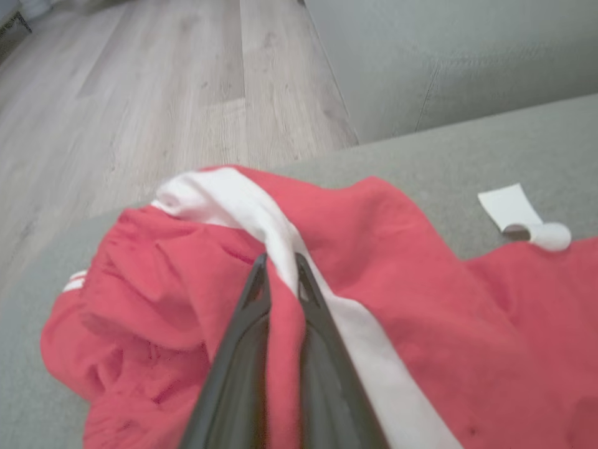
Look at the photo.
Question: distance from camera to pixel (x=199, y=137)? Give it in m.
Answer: Somewhere near 0.923 meters.

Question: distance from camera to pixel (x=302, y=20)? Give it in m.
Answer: Somewhere near 1.267 meters.

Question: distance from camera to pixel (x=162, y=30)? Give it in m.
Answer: Somewhere near 1.467 meters.

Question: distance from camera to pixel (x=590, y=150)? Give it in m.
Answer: Somewhere near 0.219 meters.

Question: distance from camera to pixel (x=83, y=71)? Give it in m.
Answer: Somewhere near 1.346 meters.

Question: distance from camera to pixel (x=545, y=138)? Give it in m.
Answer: Somewhere near 0.235 meters.

